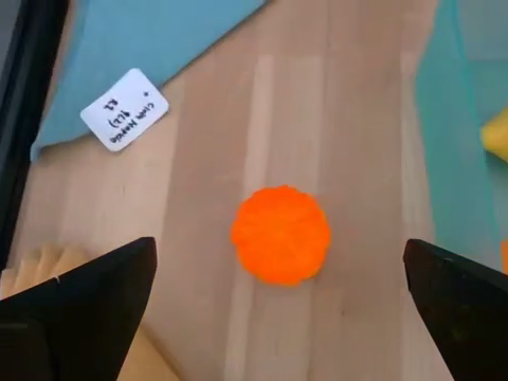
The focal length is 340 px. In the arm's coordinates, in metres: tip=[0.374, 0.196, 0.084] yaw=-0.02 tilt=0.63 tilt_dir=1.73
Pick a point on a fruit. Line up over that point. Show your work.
Fruit: at (279, 235)
Spot straight below the gripper: (287, 265)
Gap right in the image: about -0.003 m
Gap up in the image: about 0.013 m
Image right, in the arm's axes = (cos(yaw), sin(yaw)) = (cos(-0.02), sin(-0.02)) = (1.000, -0.020)
Image up, in the arm's axes = (-sin(yaw), cos(yaw)) = (0.020, 1.000)
Move = gap right * image right + gap up * image up = -0.003 * (1.000, -0.020) + 0.013 * (0.020, 1.000) = (-0.003, 0.013) m
New position = tip + move = (0.374, 0.196) + (-0.003, 0.013) = (0.371, 0.209) m
Length of the move = sqrt((-0.003)^2 + 0.013^2) = 0.013 m
Lined up before moving (within 0.02 m)? 0.013 < 0.02, so yes
